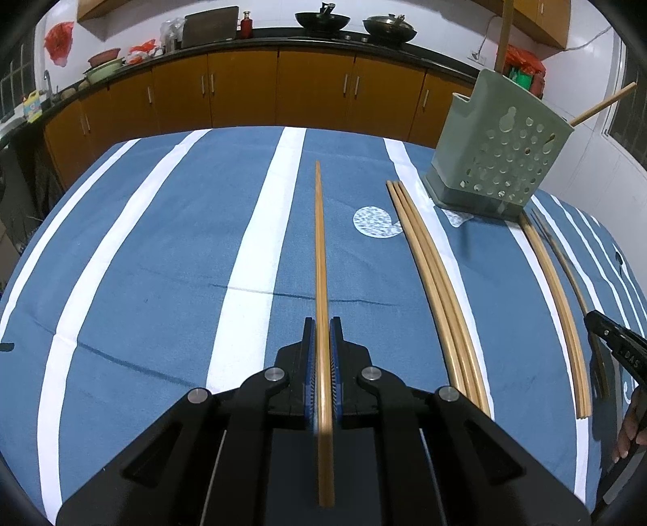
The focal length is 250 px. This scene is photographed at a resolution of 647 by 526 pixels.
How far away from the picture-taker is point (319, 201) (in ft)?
0.642

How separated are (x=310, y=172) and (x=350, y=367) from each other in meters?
0.193

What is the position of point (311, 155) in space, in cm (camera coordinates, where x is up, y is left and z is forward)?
(11.6, 1.2, 25.2)

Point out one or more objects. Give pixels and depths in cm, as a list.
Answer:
- blue-and-white striped tablecloth (161, 263): 14.6 cm
- wooden chopstick (320, 242): 16.7 cm
- green perforated utensil holder (501, 149): 16.4 cm

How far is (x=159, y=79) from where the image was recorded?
2.903 feet

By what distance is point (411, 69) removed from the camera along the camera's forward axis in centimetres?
93.7

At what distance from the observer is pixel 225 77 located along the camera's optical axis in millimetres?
963

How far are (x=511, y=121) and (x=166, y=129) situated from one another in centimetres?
166.2

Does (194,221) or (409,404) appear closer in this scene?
(409,404)

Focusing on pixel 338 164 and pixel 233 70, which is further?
pixel 233 70

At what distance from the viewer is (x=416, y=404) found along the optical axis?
6.6 cm

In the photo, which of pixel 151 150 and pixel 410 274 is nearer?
pixel 410 274

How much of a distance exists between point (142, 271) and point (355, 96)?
132.3 centimetres

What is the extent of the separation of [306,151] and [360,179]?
0.074m

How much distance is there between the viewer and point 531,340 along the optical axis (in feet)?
0.443

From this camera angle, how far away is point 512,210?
8.75 inches

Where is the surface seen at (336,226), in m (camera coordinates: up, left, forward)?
(0.027, -0.010, 0.185)

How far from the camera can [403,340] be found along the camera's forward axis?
13.2 centimetres
